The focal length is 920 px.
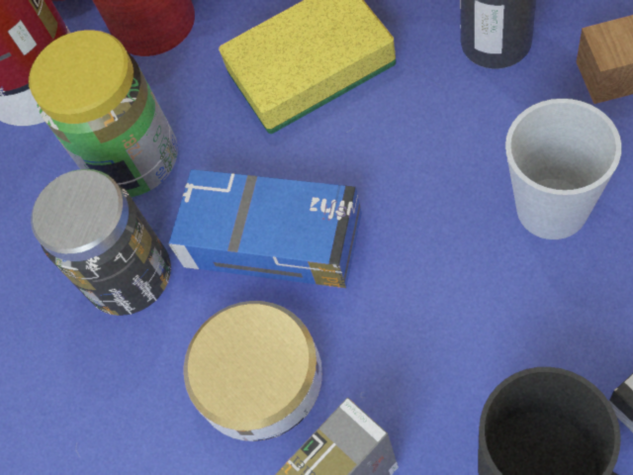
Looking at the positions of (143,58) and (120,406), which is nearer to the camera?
(120,406)

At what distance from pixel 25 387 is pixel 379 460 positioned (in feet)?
0.851

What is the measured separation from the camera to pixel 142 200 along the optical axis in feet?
2.239

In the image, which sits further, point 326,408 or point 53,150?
point 53,150

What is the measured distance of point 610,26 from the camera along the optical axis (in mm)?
643

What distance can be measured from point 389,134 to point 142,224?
0.197 m

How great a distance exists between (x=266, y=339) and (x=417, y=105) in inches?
8.66

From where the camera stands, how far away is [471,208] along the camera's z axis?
64.0 centimetres

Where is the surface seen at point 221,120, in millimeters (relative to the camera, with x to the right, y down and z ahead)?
(-73, -89, 704)

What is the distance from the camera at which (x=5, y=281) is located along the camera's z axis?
669 millimetres

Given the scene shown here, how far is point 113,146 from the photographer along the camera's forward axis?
62.0 centimetres

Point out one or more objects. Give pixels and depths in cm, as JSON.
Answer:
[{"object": "cup", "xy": [560, 161], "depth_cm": 61.9}, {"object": "sponge", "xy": [307, 58], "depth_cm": 67.8}, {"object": "jar", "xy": [101, 241], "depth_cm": 55.4}]

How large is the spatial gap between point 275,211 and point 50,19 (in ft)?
0.751

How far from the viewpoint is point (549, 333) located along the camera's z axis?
592 mm

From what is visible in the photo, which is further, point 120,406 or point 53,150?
point 53,150

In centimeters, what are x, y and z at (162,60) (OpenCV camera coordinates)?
(-12.3, -14.1, 73.8)

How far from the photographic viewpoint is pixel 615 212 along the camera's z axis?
62.2 centimetres

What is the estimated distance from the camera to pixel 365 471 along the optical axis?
0.510m
